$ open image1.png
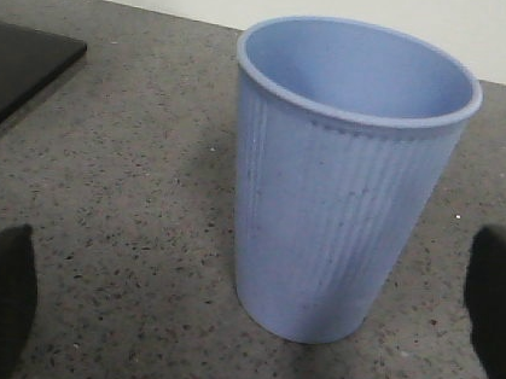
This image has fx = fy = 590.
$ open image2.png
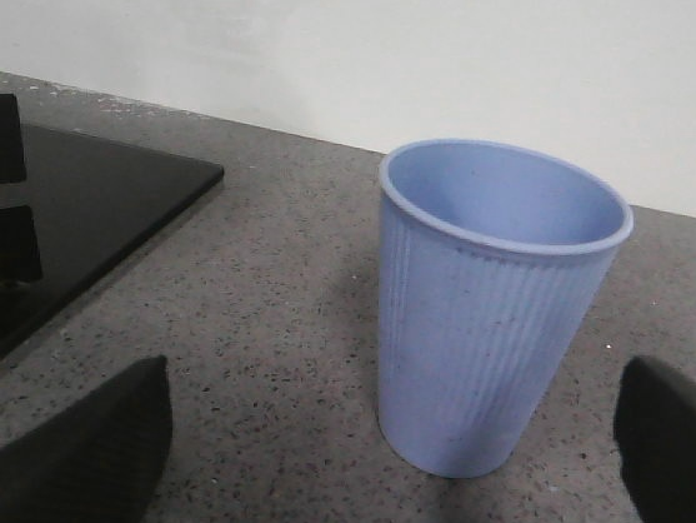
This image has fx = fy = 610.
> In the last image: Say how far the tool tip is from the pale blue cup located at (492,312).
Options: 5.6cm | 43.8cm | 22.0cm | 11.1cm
5.6cm
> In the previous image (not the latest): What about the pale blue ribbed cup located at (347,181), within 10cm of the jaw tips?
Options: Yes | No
Yes
